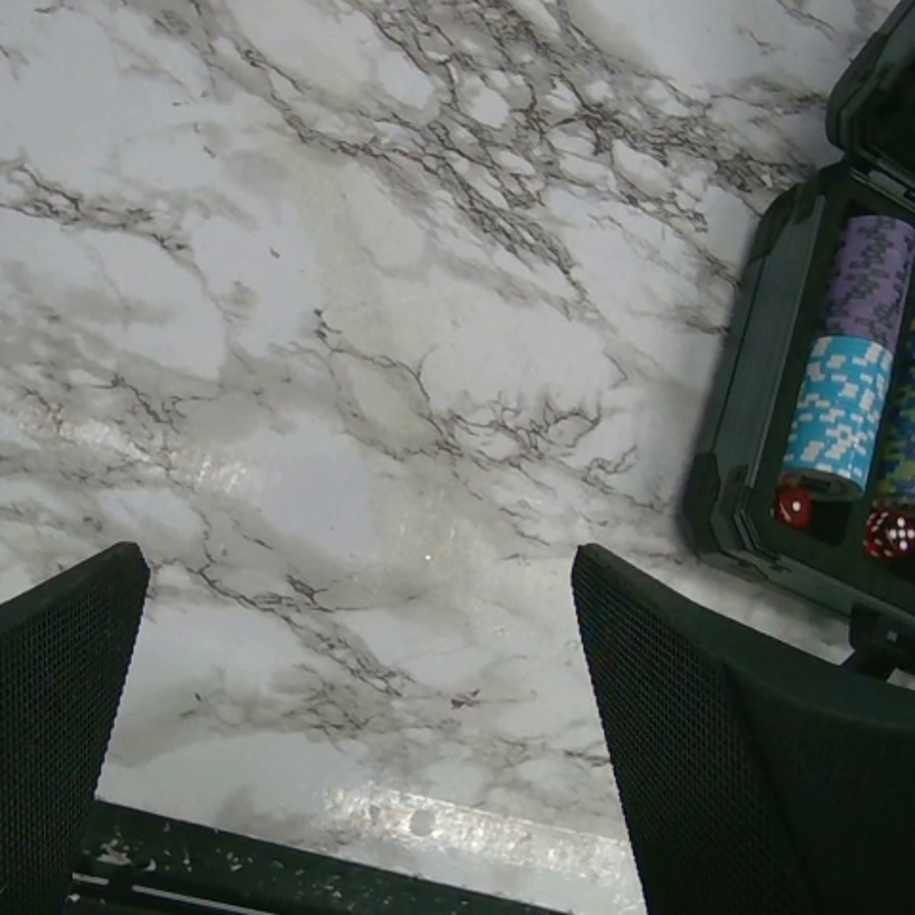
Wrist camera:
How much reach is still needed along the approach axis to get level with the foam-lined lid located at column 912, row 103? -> 0.296 m
